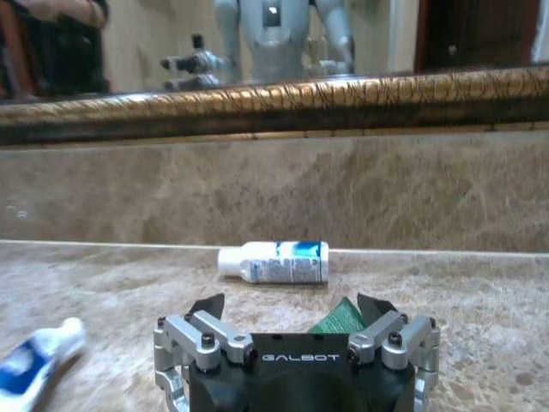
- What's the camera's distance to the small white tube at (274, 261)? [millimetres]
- ~341 millimeters
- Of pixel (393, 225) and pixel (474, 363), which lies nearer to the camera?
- pixel (474, 363)
